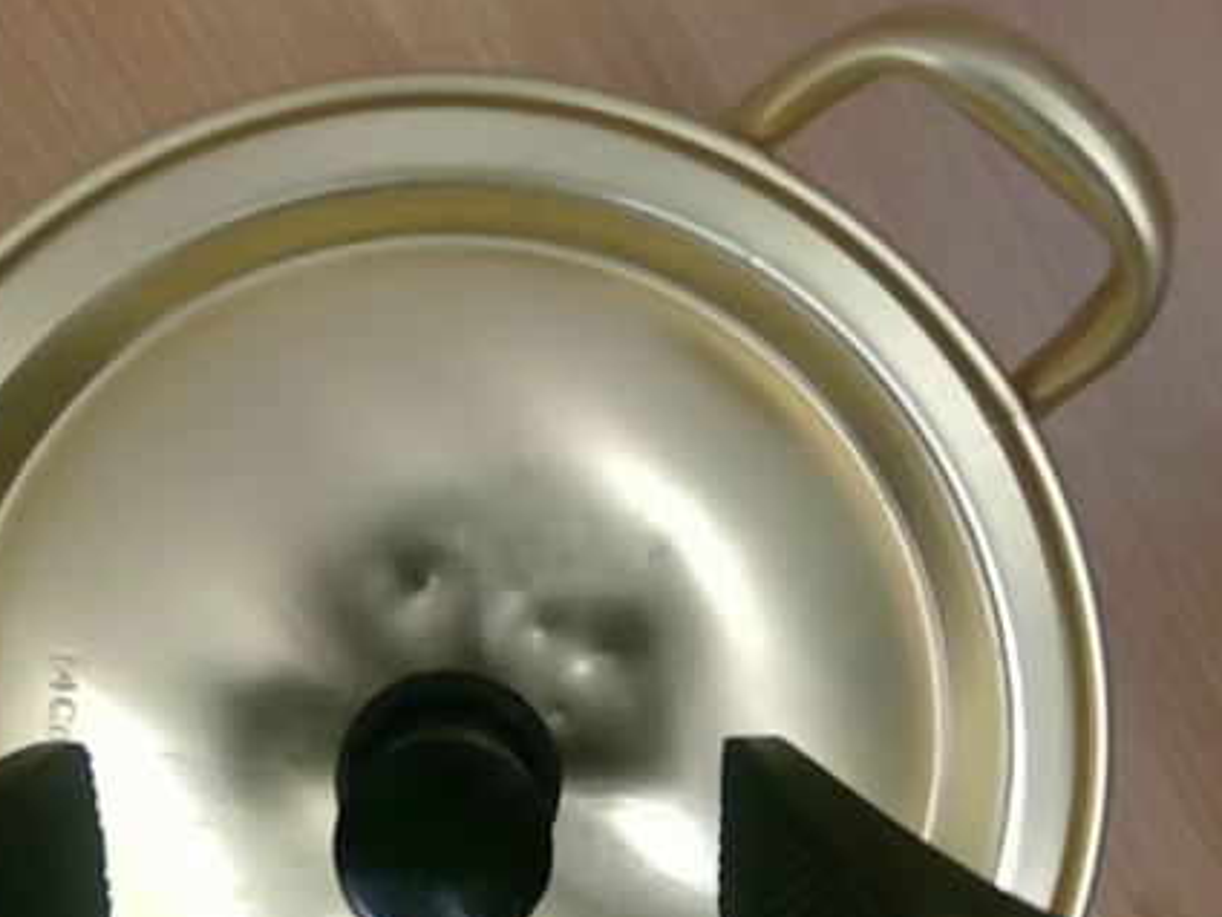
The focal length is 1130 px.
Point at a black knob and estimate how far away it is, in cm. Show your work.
Pixel: (445, 805)
Endpoints: (339, 809), (555, 817)
Size in pixels = √((555 - 339)² + (817 - 809)²) = 216 px
Actual size ≈ 2.2 cm
Distance = focal length × actual size / size in pixels = 1130 × 2.2 / 216 = 11.5 cm
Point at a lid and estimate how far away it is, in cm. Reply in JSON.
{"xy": [456, 445], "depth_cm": 14.8}
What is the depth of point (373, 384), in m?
0.147
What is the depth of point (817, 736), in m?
0.151
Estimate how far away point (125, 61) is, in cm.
20.1
